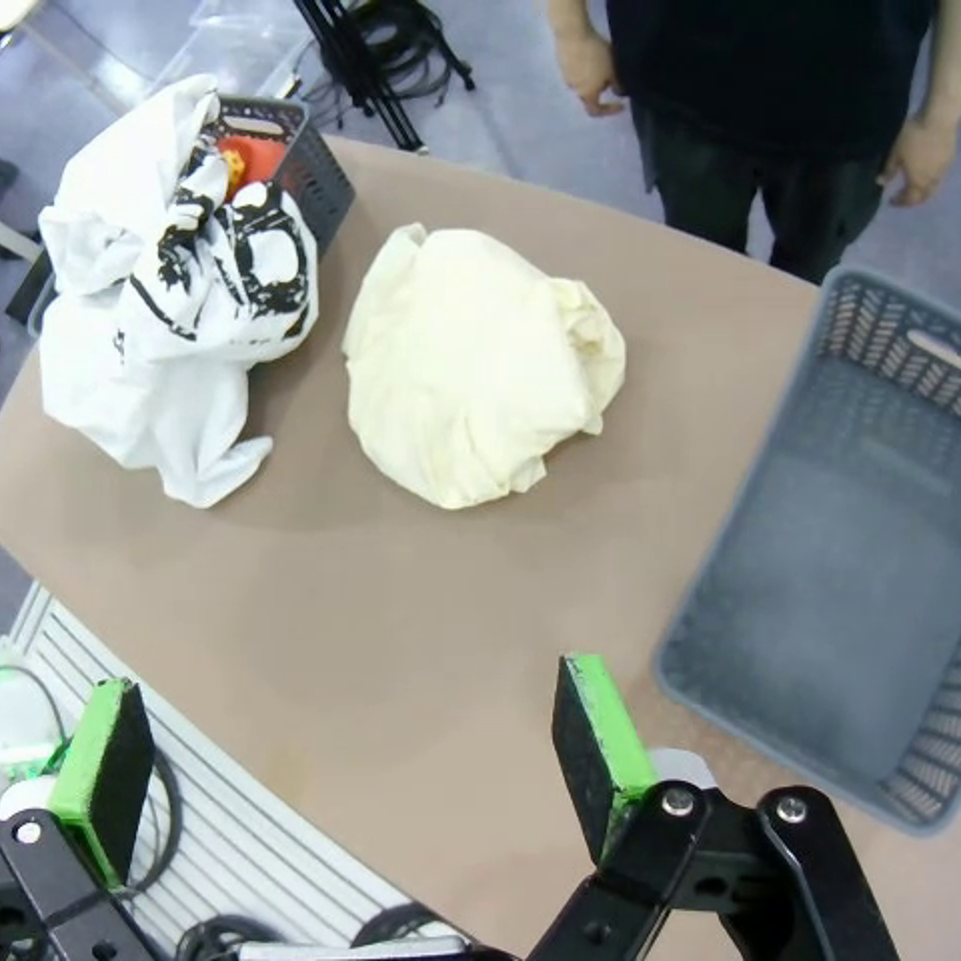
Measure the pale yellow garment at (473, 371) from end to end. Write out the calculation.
Real span ≈ 20.5 cm
Edges: (414, 491), (528, 264)
Span in the image = √((528 − 414)² + (491 − 264)²) = 254 px
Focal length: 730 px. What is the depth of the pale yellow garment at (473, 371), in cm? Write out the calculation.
Distance = focal length × real span ÷ span in the image = 730 × 20.5 ÷ 254 = 58.9 cm
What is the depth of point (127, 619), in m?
0.705
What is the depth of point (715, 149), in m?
0.667
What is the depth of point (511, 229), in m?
0.626
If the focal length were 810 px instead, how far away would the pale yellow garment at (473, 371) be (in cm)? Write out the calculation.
Distance = focal length × real span ÷ span in the image = 810 × 20.5 ÷ 254 = 65.4 cm
